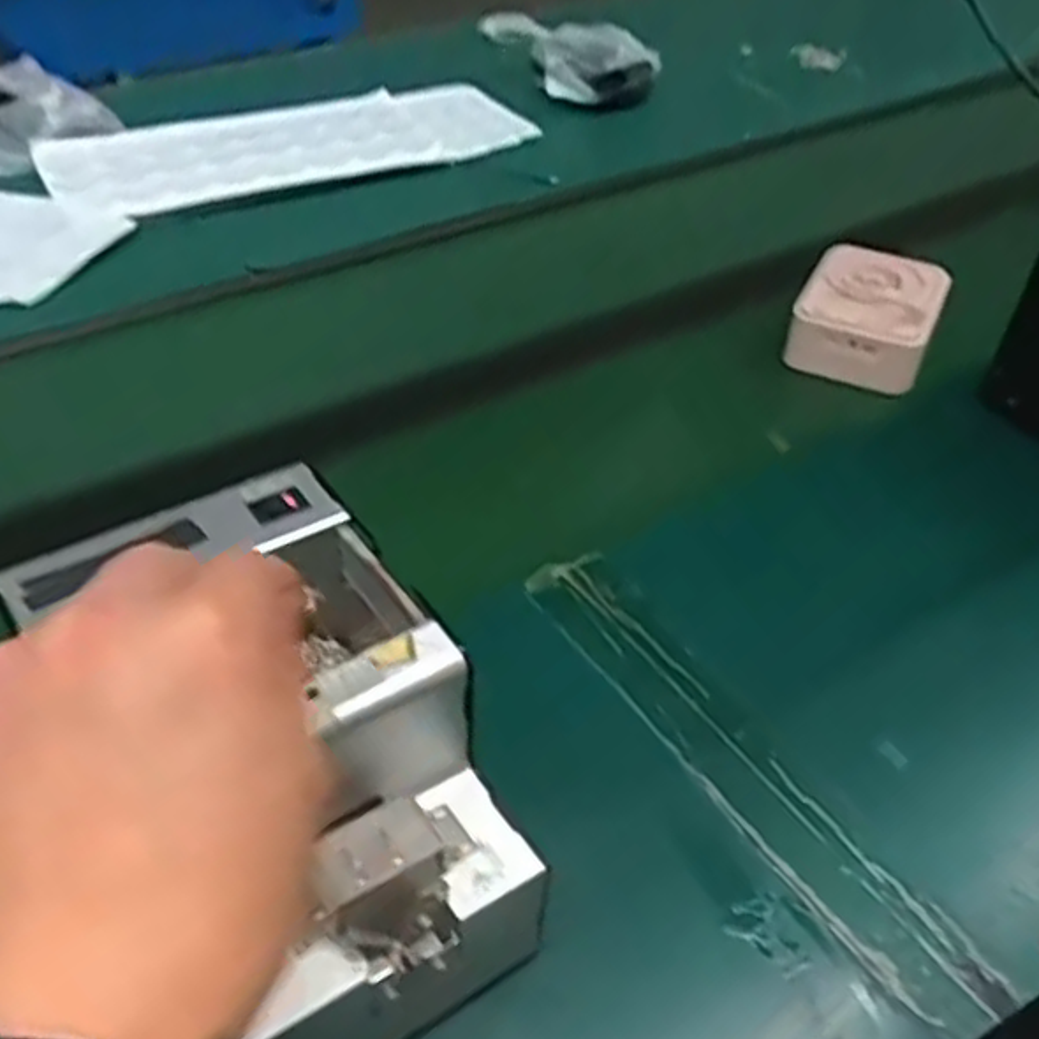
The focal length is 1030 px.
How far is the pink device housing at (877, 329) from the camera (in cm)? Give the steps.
Opposite edges: (797, 297), (932, 335)
Real span ~ 10.7 cm
Span in pixels = sqrt((932 - 797)**2 + (335 - 297)**2) = 140 px
Distance from the camera = focal length * real span / span in pixels = 1030 * 10.7 / 140 = 78.7 cm
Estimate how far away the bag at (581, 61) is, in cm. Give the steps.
Opposite edges: (480, 33), (657, 53)
Real span ~ 18.7 cm
Span in pixels = sqrt((657 - 480)**2 + (53 - 33)**2) = 178 px
Distance from the camera = focal length * real span / span in pixels = 1030 * 18.7 / 178 = 108.2 cm
